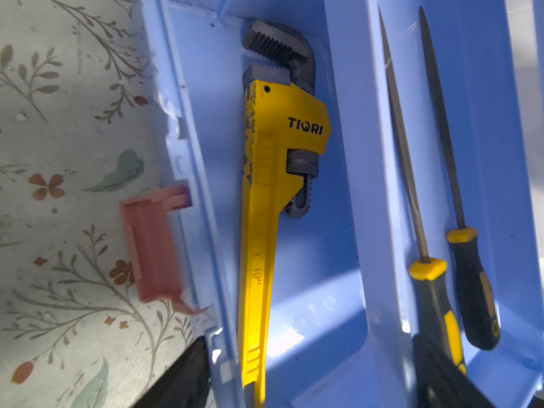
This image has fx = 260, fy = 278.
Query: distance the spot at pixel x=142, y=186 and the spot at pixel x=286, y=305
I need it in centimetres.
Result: I'd say 11.3 centimetres.
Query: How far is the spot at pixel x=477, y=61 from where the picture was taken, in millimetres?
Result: That's 146 millimetres.
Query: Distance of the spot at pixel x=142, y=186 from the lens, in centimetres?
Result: Its depth is about 15.3 centimetres.
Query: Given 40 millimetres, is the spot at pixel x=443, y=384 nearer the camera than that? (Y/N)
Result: N
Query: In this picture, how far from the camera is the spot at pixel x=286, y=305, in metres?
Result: It's 0.181 metres away.
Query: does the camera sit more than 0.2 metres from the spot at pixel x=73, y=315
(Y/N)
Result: N
